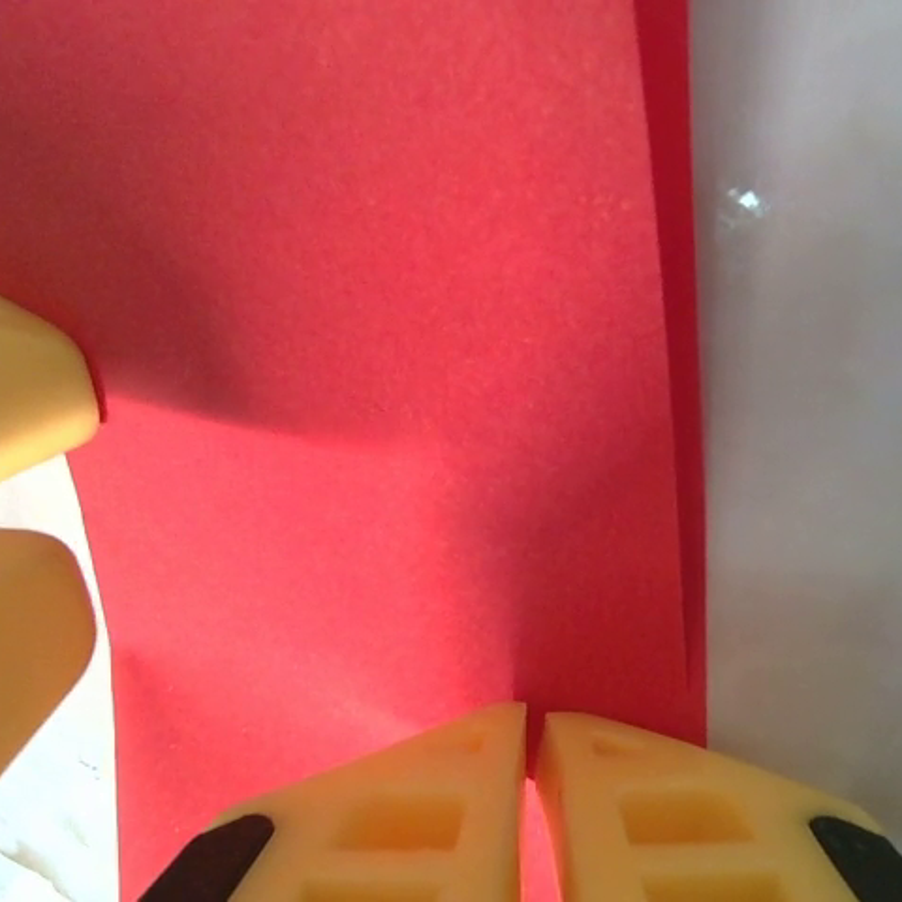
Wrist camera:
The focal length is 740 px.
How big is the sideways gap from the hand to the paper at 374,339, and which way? Left by 19 mm
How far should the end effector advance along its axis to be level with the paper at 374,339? 8 mm
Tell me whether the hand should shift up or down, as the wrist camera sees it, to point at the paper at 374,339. Up
